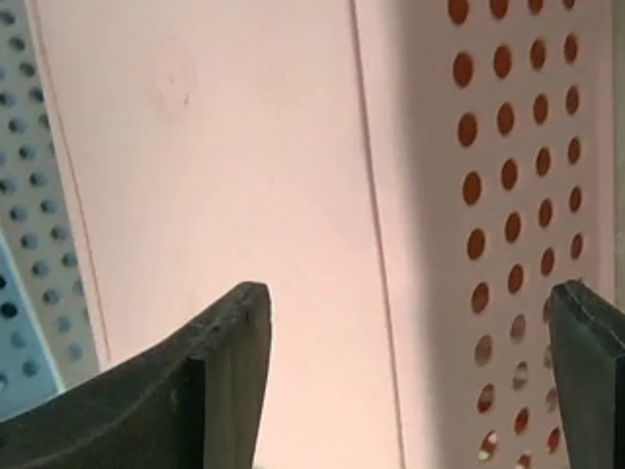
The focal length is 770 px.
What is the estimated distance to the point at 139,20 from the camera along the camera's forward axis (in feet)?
0.781

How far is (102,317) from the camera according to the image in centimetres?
32.4

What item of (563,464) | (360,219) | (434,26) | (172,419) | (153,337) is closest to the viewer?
(172,419)

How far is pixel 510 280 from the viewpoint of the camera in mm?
203

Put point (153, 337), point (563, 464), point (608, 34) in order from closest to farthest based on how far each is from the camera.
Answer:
point (608, 34)
point (563, 464)
point (153, 337)

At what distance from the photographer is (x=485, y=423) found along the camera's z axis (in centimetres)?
20.6

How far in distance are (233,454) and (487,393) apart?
10.5cm

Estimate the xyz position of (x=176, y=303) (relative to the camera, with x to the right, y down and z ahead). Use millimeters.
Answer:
(-46, 24, 273)

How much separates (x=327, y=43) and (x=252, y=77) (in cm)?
3.1

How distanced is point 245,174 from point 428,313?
0.224ft

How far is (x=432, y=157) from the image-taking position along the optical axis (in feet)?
0.578

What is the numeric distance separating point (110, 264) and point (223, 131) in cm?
10.4

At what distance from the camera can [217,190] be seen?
0.233 meters

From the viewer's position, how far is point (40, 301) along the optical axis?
394 mm

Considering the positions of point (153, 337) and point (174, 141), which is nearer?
point (174, 141)

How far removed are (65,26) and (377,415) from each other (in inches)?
6.78

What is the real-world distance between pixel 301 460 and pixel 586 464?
140 millimetres

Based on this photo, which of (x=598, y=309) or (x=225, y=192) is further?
(x=225, y=192)

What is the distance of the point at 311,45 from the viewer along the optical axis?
7.23 inches

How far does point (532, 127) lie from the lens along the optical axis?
196 mm

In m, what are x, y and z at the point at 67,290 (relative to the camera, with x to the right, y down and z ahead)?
(-0.122, 0.028, 0.405)

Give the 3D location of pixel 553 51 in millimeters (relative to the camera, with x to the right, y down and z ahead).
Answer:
(64, -49, 196)

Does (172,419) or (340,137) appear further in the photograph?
(340,137)
